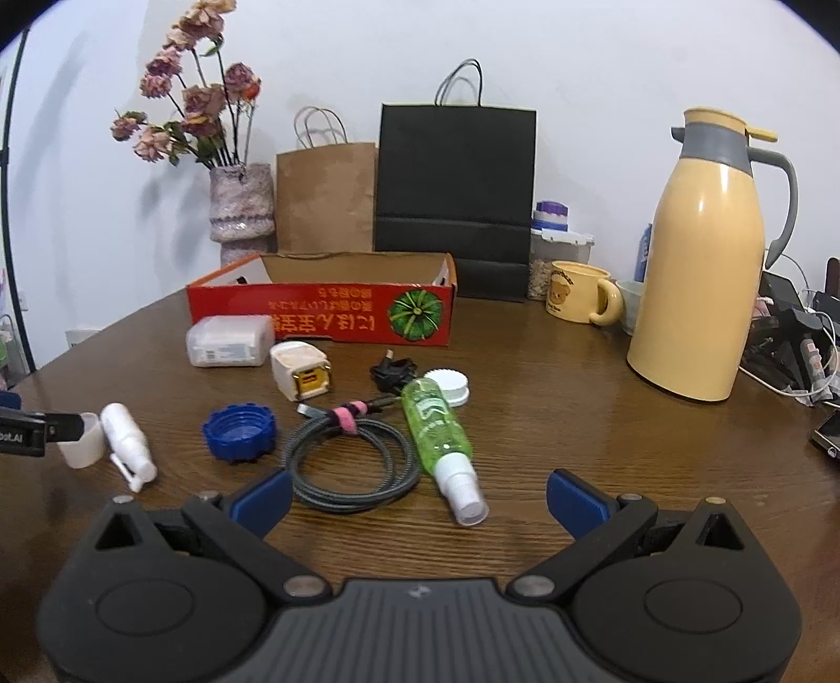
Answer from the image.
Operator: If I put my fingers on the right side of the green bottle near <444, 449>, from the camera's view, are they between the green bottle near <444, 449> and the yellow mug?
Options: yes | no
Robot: yes
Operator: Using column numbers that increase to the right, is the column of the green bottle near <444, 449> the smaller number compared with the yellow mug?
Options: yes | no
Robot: yes
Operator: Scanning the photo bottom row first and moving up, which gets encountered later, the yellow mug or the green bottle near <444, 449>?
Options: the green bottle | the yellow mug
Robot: the yellow mug
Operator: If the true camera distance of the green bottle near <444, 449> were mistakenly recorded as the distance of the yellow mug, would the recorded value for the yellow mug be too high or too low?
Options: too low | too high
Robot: too low
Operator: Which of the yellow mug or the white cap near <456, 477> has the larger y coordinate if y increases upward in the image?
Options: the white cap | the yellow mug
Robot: the yellow mug
